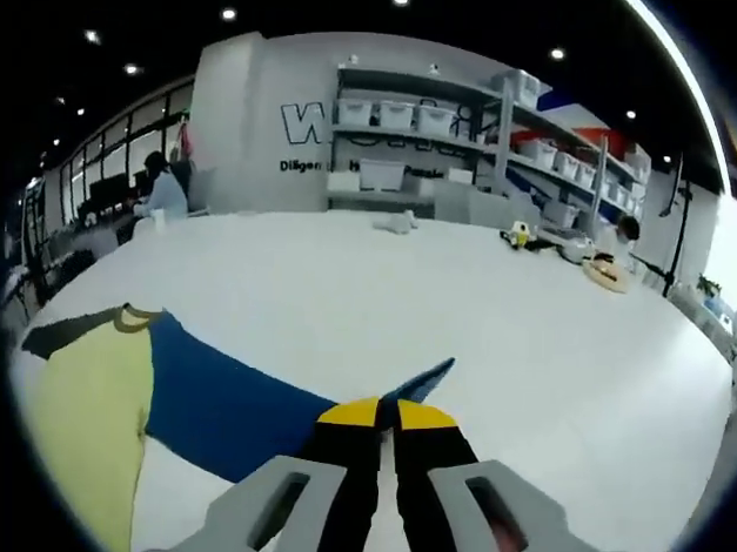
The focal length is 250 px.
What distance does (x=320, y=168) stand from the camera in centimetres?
238.3

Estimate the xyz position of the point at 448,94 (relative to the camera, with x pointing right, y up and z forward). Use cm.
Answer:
(73.4, 176.8, 184.3)

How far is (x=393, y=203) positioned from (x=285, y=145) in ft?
4.279

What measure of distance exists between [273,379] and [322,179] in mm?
2494

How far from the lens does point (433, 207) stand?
206.1 cm

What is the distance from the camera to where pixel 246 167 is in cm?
217.3

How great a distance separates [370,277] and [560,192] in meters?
3.445

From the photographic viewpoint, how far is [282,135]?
2.190 metres

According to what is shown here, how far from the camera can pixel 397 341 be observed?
0.312 m

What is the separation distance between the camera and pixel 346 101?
1646mm

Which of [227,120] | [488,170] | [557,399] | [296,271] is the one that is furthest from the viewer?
[488,170]

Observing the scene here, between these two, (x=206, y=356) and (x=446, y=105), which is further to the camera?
(x=446, y=105)

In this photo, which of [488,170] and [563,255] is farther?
[488,170]

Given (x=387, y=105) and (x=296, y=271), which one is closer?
(x=296, y=271)

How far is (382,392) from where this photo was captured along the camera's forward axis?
0.235 m

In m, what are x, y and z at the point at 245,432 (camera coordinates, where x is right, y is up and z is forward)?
(-0.114, -0.139, 0.171)

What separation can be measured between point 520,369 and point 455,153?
2627 millimetres

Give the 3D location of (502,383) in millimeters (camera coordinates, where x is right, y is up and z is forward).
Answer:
(157, -126, 243)

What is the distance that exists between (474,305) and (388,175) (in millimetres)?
1935

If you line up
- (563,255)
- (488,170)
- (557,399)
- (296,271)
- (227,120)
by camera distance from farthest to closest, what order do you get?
(488,170)
(227,120)
(563,255)
(296,271)
(557,399)

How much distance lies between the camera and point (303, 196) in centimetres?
249.1

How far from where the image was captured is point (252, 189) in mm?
2394

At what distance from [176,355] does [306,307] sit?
0.206 metres
